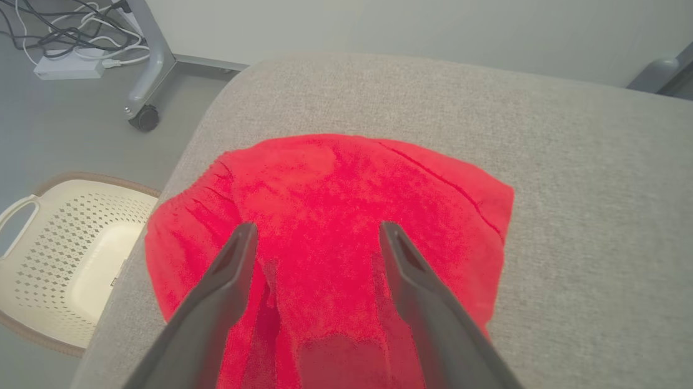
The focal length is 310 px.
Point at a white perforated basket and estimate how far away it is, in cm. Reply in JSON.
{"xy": [47, 283], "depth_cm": 48.9}
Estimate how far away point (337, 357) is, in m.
0.113
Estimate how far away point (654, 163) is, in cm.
20.7
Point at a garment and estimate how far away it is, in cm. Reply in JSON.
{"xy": [319, 364], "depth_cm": 11.3}
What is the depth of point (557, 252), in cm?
17.5
